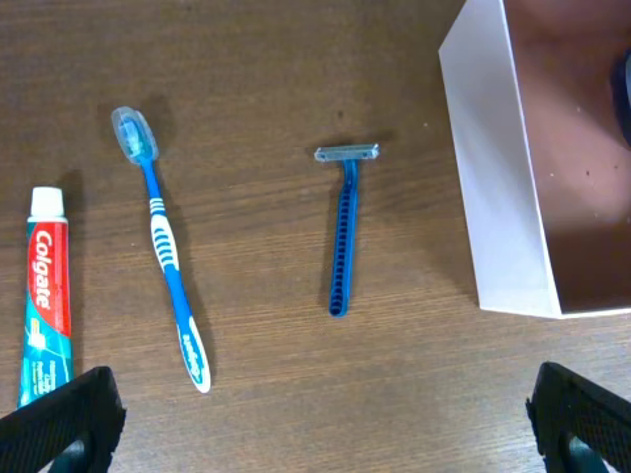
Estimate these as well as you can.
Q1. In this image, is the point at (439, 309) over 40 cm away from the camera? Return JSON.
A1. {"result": false}

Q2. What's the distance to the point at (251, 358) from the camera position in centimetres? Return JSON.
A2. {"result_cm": 28.0}

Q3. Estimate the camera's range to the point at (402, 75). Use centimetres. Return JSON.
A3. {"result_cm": 30.8}

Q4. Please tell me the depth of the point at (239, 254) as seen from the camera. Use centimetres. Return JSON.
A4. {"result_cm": 28.9}

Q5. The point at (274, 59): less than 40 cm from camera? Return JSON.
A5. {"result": true}

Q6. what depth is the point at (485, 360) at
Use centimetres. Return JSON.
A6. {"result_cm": 28.2}

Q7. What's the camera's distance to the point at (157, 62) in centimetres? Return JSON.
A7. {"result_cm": 30.6}

